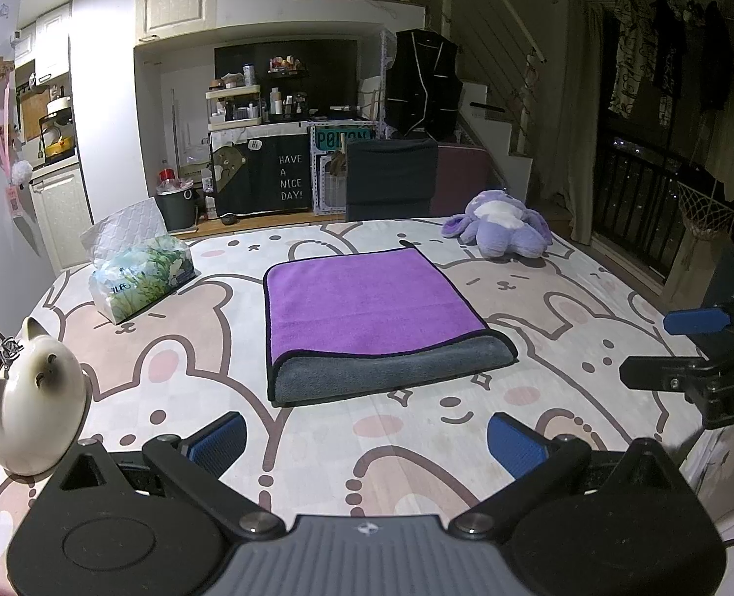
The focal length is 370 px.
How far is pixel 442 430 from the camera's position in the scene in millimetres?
349

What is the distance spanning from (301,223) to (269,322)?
1853 mm

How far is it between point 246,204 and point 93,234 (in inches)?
73.59

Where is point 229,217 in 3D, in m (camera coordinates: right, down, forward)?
(-0.868, -0.523, 2.184)

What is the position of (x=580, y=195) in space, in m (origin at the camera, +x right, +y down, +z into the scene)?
(1.836, -0.924, 2.718)

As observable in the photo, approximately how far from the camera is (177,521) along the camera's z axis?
5.1cm

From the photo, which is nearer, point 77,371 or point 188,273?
point 77,371

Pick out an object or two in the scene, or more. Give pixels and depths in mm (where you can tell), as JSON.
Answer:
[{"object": "white cat figurine", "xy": [31, 408]}, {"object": "purple plush toy", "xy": [503, 227], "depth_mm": 671}, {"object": "tissue pack", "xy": [141, 278], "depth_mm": 490}]

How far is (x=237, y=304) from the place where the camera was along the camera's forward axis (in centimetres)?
53.3

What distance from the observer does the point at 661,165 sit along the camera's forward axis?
2009 mm

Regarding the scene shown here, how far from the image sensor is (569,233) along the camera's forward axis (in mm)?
2851

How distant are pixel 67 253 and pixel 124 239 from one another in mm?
2211

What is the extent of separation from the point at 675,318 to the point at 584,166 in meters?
3.109

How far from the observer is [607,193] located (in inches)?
102.92

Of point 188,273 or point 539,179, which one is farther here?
point 539,179

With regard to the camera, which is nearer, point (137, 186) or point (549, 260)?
point (549, 260)

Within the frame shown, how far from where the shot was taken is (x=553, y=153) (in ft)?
9.102

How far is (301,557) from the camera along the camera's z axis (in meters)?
0.048
